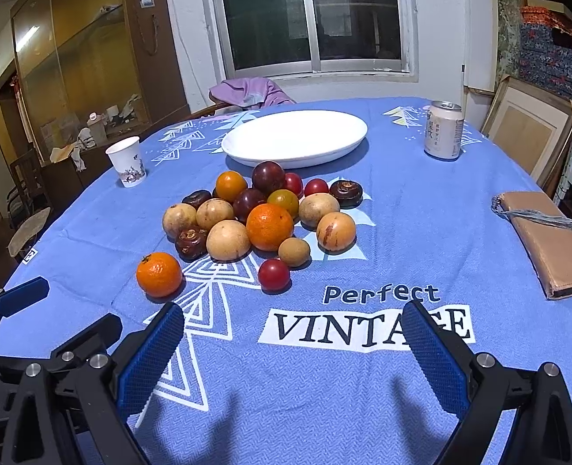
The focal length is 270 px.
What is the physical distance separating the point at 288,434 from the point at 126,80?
1.587 meters

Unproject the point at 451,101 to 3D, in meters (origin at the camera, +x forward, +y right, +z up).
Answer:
(1.258, 0.981, 0.777)

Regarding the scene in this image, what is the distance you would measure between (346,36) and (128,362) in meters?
1.727

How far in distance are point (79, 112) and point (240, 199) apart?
1.838 metres

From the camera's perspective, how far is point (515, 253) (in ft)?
0.705

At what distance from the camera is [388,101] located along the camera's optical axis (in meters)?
0.649

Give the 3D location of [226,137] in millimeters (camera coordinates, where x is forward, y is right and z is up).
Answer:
(481, -112, 179)

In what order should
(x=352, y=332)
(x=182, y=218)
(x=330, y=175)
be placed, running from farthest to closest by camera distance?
(x=330, y=175)
(x=182, y=218)
(x=352, y=332)

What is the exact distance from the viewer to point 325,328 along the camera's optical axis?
196mm

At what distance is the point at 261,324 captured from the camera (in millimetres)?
209

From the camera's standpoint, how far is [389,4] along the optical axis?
106.4cm

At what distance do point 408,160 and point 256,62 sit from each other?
1480 mm

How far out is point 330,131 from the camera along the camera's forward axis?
50.2 centimetres

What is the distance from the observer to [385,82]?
1.293 meters

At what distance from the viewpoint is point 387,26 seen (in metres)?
1.167

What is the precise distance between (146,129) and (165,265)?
1206mm

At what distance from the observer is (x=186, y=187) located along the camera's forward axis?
0.423 meters

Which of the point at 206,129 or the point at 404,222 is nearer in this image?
the point at 404,222

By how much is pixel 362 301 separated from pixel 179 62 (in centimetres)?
173.4

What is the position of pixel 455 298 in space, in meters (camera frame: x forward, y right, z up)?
(0.193, 0.143, -0.057)

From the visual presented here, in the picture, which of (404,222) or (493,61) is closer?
(404,222)

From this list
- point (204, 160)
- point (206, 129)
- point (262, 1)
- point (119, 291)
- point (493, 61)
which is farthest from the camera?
point (262, 1)
